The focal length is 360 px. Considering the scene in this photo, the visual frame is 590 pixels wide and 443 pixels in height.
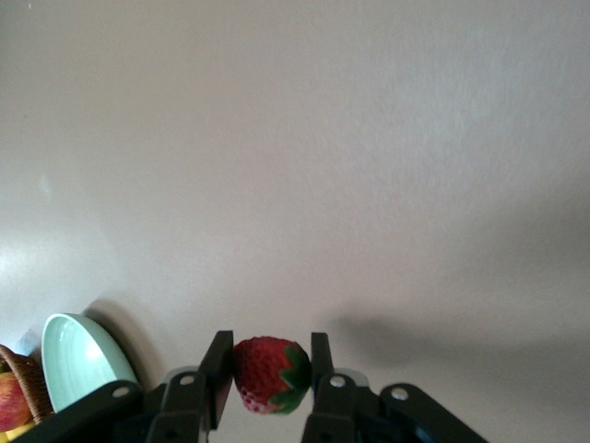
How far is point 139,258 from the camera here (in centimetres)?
31.9

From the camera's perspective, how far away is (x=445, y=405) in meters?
0.17

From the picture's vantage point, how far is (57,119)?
1.215ft

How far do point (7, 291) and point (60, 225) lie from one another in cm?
28.4

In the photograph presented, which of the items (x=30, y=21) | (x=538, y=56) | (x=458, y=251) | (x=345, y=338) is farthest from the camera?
(x=30, y=21)

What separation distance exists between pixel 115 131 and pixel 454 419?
12.59 inches

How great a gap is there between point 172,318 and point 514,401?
0.823 feet

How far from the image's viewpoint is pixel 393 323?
0.18 meters

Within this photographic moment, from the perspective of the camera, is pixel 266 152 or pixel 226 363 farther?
pixel 266 152

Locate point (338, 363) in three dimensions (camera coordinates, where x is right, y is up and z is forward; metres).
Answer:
(0.024, -0.082, 0.209)

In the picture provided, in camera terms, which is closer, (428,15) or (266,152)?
(428,15)

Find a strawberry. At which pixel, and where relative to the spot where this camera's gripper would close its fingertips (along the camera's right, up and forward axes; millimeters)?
[267,371], offset (-1, 3, -27)

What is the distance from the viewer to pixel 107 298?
37.1cm

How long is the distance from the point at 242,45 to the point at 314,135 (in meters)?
0.07

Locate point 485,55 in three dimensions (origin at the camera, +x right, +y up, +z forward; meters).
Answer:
(0.075, 0.066, 0.141)

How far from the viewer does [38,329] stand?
0.52 meters

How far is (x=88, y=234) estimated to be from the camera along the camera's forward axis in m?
0.37

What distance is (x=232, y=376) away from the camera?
153mm
